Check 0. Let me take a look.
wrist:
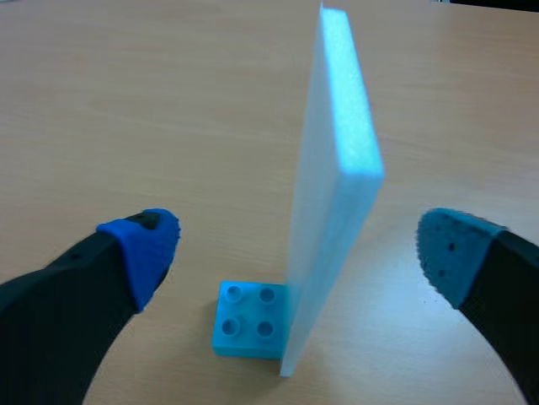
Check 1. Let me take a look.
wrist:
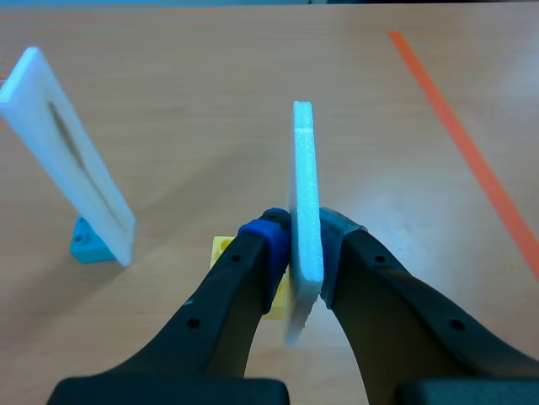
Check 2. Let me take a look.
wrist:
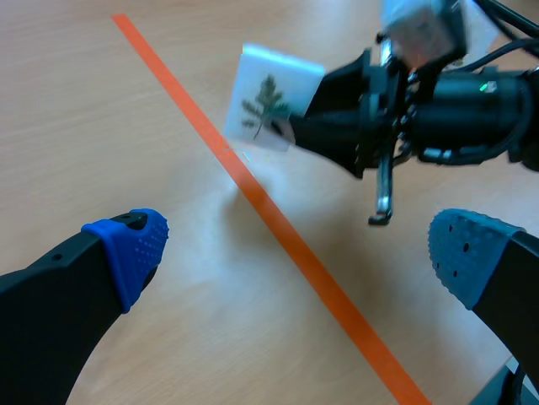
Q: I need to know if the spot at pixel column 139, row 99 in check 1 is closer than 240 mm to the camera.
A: No
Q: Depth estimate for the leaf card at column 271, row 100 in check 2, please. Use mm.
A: Depth: 240 mm.
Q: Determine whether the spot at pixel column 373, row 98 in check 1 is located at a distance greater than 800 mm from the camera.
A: No
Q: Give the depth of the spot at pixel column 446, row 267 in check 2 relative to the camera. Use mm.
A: 103 mm.
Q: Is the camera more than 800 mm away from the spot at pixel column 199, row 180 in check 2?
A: No
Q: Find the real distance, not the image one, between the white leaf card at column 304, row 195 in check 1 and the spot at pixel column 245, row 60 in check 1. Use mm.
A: About 343 mm.
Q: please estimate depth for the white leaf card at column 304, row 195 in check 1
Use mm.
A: Estimated at 93 mm.
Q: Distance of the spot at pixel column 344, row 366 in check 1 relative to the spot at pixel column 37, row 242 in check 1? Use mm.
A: It comes to 242 mm.
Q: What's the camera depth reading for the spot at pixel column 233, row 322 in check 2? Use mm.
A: I'd say 250 mm.
